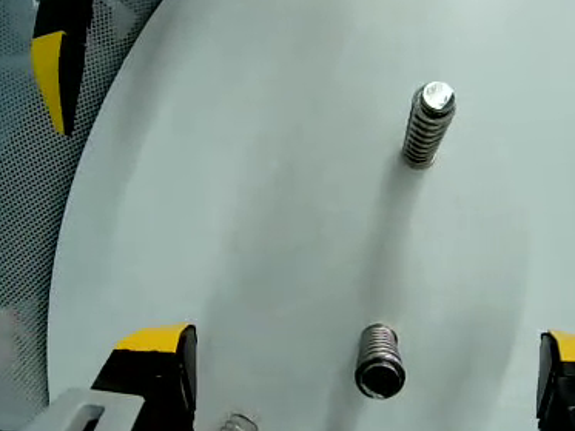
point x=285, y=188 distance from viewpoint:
7 in
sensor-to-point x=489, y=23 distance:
6 in
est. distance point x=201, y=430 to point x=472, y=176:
8 in
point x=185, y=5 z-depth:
9 in
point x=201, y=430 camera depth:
6 in
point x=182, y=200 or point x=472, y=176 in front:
point x=472, y=176
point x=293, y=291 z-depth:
6 in
